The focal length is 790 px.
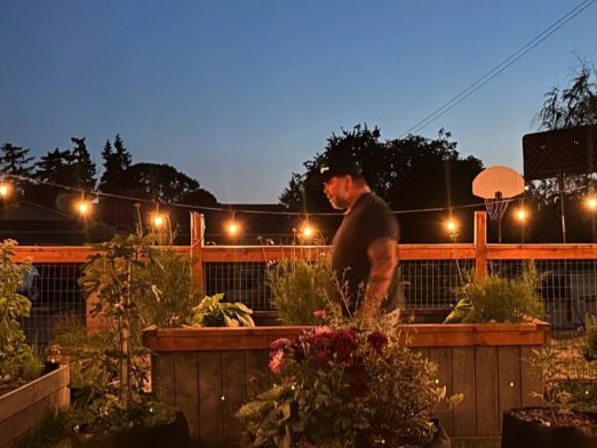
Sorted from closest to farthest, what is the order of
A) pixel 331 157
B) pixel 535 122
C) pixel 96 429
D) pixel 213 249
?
pixel 96 429
pixel 331 157
pixel 213 249
pixel 535 122

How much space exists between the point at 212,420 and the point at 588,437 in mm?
2646

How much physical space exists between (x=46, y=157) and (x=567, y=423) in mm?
47572

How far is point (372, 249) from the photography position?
15.4ft

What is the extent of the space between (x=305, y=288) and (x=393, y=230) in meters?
1.39

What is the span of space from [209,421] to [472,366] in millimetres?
1887

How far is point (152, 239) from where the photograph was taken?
6006 millimetres

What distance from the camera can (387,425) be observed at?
146 inches

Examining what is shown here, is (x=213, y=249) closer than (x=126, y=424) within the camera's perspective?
No

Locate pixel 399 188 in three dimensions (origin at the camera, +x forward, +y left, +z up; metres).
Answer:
(34.21, -4.39, 1.53)

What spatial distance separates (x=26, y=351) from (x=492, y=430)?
11.5 ft

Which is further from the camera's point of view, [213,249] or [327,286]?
[213,249]

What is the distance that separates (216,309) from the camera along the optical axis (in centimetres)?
626

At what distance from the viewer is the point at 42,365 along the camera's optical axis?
6441mm

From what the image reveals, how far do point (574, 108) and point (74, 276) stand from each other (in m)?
16.8

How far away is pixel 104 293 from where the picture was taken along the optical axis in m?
4.54

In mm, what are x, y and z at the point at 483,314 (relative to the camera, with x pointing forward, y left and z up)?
(5828, -1389, -682)

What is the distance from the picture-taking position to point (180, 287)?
608cm

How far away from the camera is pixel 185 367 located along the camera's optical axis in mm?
5492

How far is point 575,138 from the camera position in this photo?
1452cm

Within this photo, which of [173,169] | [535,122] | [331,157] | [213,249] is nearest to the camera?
[331,157]

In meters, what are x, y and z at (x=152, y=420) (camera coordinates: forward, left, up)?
(4.22, 0.77, -1.05)

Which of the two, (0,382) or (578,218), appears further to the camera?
(578,218)
